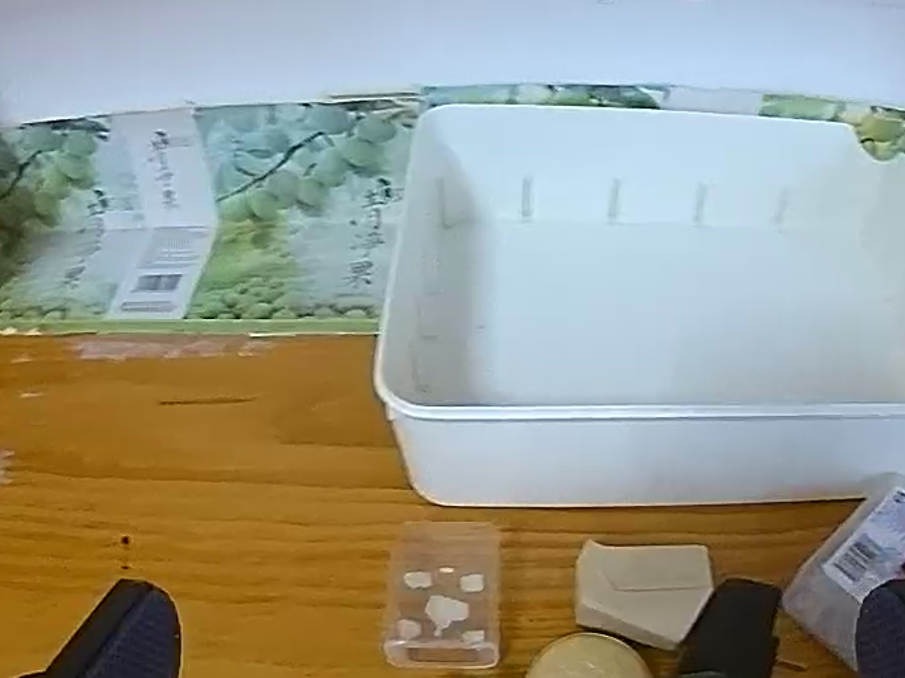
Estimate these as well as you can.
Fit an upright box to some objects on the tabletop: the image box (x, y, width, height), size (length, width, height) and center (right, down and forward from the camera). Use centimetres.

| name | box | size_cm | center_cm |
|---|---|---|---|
| clear plastic case | [383, 522, 118, 149] | [7.2, 4.9, 1.6] | [-0.6, 10.9, 34.6] |

